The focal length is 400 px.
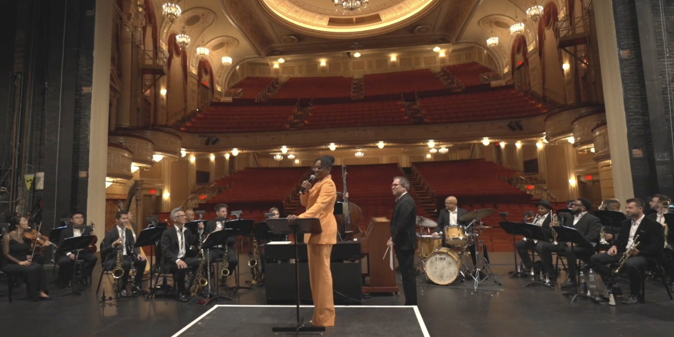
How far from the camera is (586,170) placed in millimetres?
15285

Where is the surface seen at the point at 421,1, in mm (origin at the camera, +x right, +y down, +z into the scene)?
(4439, -8758, 20835)

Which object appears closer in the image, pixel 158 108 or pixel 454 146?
pixel 158 108

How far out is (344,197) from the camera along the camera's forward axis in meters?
4.91

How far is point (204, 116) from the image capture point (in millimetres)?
18802

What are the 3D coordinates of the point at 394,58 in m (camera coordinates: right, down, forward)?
(3.86, -7.36, 26.56)

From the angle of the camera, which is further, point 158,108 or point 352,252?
point 158,108

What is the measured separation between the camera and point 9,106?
367 inches

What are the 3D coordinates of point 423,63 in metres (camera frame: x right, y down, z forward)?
(5.66, -6.88, 26.06)

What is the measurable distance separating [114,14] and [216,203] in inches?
285

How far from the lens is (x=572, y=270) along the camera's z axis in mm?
5415

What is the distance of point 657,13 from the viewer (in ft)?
24.4

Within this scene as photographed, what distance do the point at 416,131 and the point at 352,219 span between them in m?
11.7

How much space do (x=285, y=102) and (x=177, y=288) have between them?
17.1 m

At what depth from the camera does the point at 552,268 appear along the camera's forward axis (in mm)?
5920

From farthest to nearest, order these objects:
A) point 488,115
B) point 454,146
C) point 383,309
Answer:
point 454,146 → point 488,115 → point 383,309

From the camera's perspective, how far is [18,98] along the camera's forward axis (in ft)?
29.7

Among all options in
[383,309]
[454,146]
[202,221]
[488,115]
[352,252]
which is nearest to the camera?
[383,309]

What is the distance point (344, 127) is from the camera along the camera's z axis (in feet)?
55.7

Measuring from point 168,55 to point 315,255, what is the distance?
58.0 ft

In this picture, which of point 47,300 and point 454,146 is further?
point 454,146

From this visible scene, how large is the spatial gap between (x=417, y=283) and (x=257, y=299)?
2.38 metres

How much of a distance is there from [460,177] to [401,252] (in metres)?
11.6
